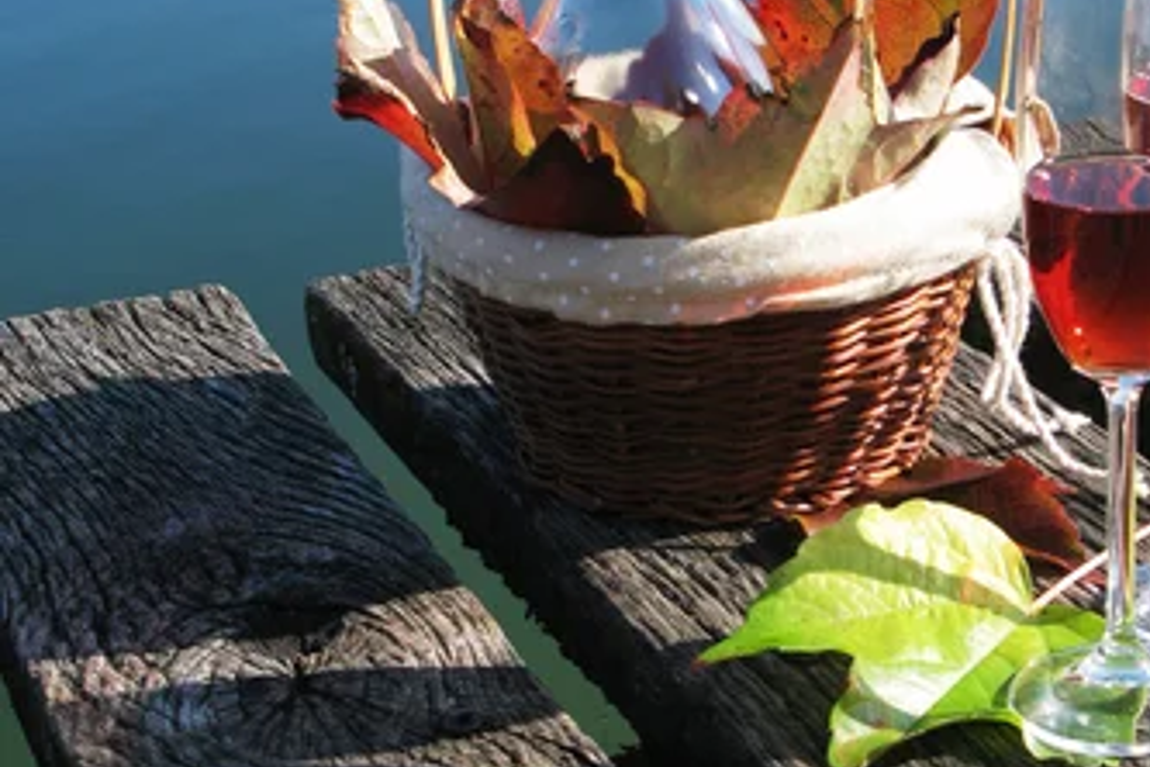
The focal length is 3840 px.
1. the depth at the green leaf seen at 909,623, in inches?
39.4 inches.
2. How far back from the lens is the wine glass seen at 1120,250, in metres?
0.953 metres.
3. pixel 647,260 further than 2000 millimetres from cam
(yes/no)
No.
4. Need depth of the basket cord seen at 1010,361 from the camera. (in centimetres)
114.6 centimetres.
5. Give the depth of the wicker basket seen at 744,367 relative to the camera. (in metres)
1.061 metres.
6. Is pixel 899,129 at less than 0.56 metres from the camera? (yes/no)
No.
